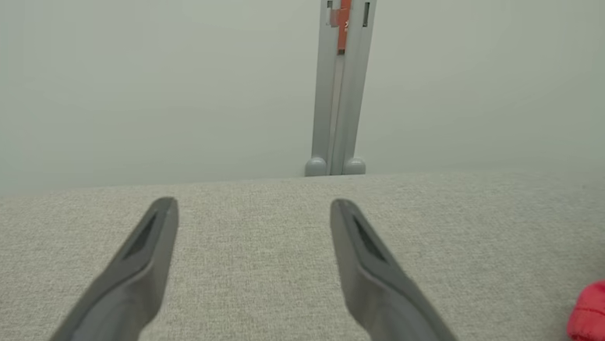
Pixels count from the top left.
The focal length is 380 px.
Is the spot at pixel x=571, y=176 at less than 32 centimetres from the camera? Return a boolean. False
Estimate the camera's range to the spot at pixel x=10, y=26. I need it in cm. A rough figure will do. 52 centimetres
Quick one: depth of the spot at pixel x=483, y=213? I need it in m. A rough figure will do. 0.34 metres
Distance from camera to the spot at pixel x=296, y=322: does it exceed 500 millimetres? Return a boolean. False
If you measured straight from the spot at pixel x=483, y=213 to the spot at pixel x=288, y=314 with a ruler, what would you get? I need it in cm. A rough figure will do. 20 centimetres
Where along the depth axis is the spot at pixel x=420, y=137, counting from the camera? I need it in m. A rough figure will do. 0.72 metres
